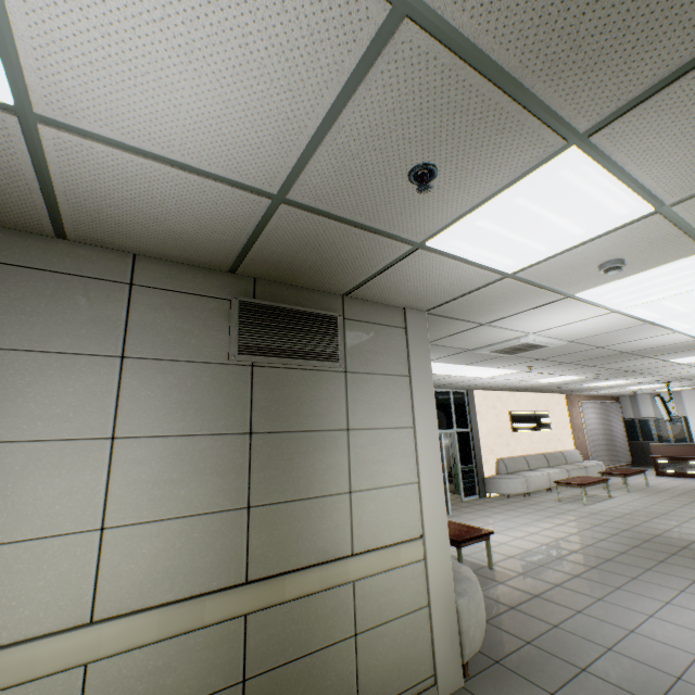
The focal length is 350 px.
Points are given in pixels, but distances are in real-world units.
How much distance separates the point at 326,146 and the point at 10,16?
1021 millimetres

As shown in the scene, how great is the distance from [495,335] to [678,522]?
661 cm

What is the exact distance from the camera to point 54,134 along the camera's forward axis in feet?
4.57

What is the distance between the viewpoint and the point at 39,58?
1118 millimetres

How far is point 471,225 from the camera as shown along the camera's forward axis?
7.03 ft

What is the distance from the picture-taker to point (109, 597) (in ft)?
6.16

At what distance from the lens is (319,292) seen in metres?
3.05

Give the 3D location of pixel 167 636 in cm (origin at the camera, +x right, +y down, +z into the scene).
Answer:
(-100, 161, 193)

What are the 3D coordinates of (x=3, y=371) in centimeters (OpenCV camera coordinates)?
(-184, 13, 186)

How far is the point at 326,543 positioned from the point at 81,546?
151 cm

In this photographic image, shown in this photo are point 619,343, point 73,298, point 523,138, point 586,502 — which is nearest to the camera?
point 523,138

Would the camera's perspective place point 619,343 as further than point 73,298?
Yes

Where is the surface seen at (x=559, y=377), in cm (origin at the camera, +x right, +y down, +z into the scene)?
(567, 80, 927)

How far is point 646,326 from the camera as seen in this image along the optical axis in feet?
15.1

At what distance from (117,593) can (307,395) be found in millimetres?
1600

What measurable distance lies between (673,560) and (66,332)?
26.4 feet

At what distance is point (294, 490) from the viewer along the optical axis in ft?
8.35

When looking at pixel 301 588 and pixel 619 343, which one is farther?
pixel 619 343

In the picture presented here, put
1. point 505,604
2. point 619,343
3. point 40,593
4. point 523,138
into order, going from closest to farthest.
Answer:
point 523,138, point 40,593, point 505,604, point 619,343

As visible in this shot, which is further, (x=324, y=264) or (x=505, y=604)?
(x=505, y=604)

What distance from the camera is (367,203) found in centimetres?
190

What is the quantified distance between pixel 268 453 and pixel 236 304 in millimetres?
1119

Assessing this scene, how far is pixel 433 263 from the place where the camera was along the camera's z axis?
261cm
